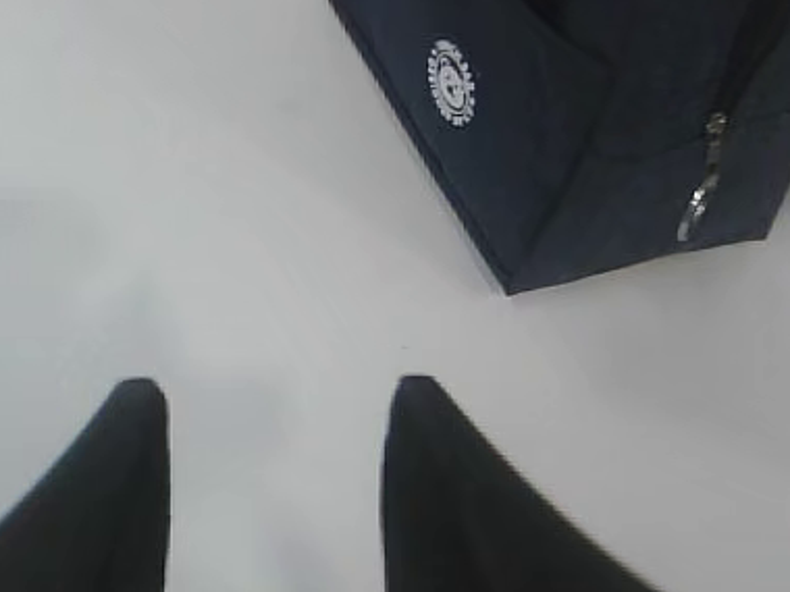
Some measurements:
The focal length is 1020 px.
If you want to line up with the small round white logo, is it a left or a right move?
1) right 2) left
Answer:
1) right
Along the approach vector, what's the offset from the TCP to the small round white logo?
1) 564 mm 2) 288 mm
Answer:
2) 288 mm
